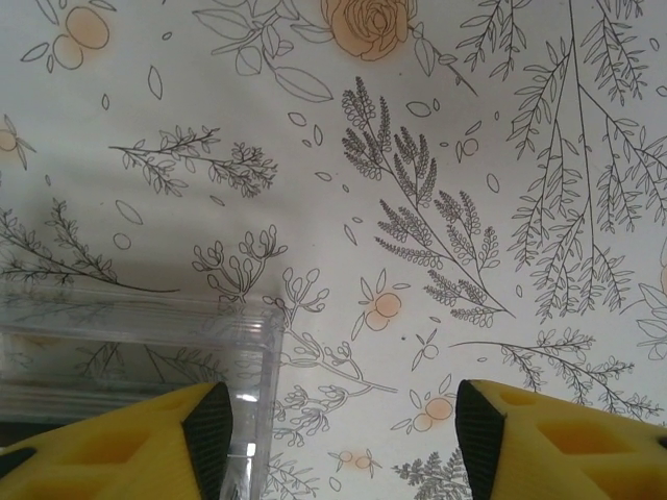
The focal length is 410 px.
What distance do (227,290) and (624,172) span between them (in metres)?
0.159

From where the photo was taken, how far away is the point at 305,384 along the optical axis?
17.1 cm

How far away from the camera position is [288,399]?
6.80 inches

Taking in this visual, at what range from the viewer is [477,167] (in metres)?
0.149

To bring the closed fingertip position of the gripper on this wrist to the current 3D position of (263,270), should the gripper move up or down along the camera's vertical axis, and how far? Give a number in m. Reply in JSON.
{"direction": "up", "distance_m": 0.027}

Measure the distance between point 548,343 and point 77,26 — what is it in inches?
8.31

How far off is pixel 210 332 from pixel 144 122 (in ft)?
0.264

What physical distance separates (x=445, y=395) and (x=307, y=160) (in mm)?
117

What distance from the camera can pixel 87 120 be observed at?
134mm

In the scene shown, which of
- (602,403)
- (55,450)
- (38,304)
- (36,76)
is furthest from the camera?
(602,403)

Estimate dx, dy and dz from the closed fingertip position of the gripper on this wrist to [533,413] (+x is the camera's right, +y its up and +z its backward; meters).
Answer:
(0.033, 0.006, 0.022)

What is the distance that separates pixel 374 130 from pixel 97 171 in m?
0.097

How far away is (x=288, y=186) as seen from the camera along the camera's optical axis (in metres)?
0.146

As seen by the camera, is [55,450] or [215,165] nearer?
[55,450]

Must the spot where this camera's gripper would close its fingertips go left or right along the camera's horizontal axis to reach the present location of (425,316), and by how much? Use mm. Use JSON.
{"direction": "right", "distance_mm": 34}

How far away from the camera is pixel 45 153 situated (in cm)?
13.6

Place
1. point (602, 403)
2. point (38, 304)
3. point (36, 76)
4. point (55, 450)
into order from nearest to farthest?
1. point (55, 450)
2. point (36, 76)
3. point (38, 304)
4. point (602, 403)

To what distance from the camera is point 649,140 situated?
5.97 inches

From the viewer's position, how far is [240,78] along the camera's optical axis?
13.4cm

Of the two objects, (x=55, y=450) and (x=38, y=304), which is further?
(x=38, y=304)

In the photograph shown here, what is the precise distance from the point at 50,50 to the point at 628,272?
22.8 cm

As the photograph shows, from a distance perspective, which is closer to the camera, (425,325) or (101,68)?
(101,68)

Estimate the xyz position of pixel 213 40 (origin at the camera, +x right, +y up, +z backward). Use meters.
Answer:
(-0.040, 0.068, -0.130)

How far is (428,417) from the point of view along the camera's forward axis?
0.182 metres

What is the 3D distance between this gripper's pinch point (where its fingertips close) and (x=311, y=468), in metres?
0.113

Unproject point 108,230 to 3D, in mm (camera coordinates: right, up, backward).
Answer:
(-82, 7, -145)

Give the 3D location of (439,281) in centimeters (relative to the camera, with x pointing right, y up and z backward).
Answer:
(4.1, -1.2, -16.2)
